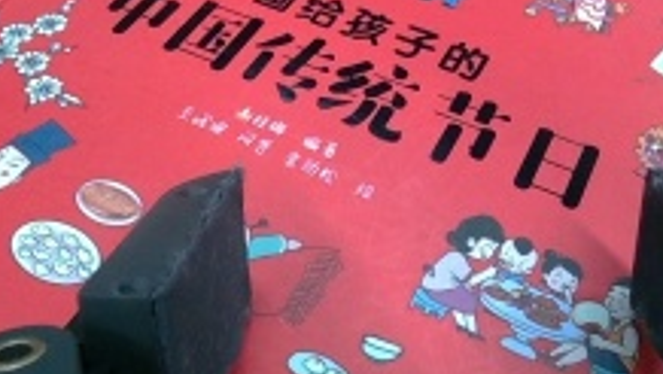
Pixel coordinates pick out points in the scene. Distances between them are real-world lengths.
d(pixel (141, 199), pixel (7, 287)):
2.5 cm
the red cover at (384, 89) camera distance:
13.1 cm
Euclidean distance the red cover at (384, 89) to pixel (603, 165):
4.4 cm
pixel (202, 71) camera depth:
13.8 cm
